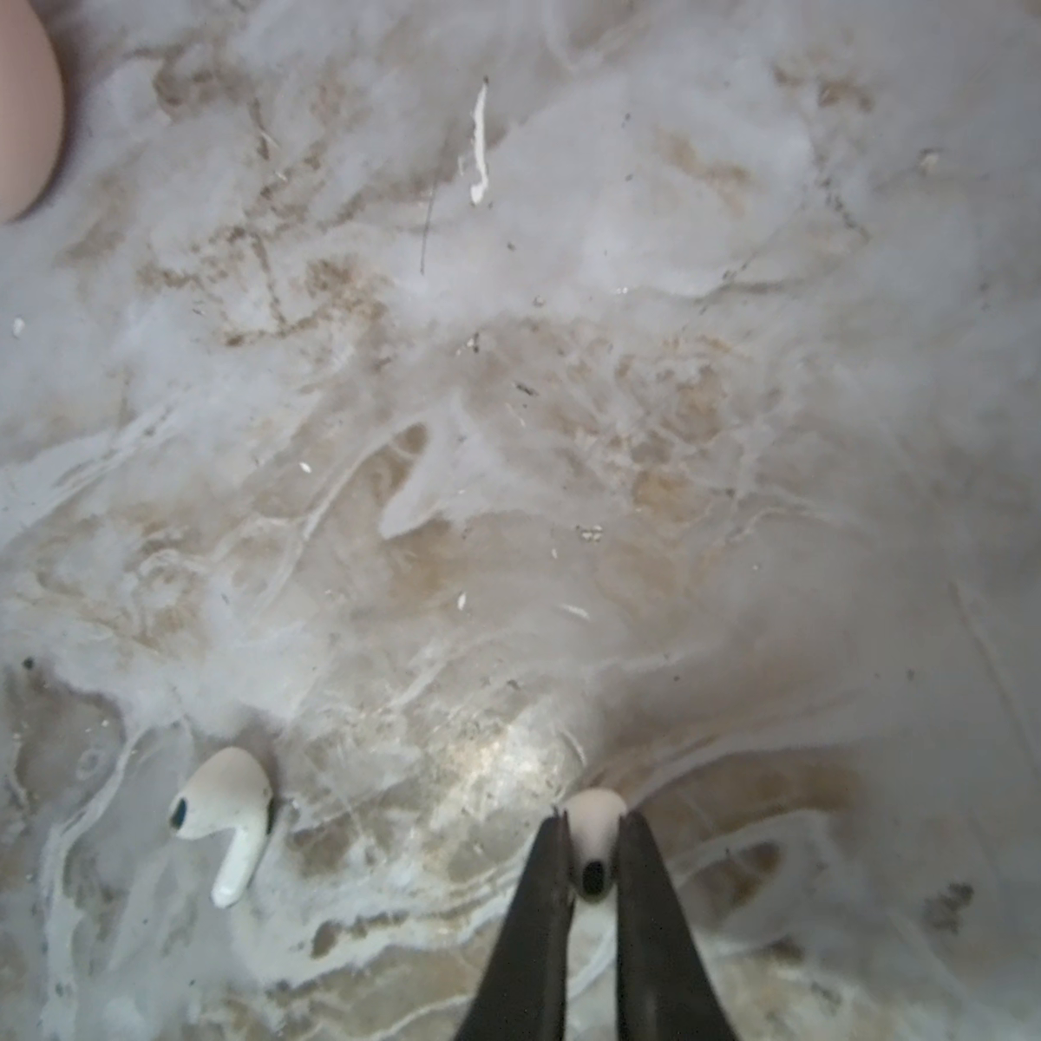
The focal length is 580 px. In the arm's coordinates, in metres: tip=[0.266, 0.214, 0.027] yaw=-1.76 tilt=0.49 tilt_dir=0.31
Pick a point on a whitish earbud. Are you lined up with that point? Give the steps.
Whitish earbud: pixel (592, 817)
Where the gripper would land: (597, 827)
Offset right in the image ≈ -0.001 m
Offset up in the image ≈ 0.001 m
Image right, in the arm's axes = (cos(yaw), sin(yaw)) = (cos(-1.76), sin(-1.76)) = (-0.188, -0.982)
Image up, in the arm's axes = (-sin(yaw), cos(yaw)) = (0.982, -0.188)
Move = offset right × image right + offset up × image up = -0.001 × (-0.188, -0.982) + 0.001 × (0.982, -0.188) = (0.001, 0.001) m
New position = tip + move = (0.266, 0.214) + (0.001, 0.001) = (0.267, 0.215) m
Length of the move = √(0.001² + 0.001²) = 0.001 m
Lined up (within 0.02 m)? 0.001 < 0.02, so yes
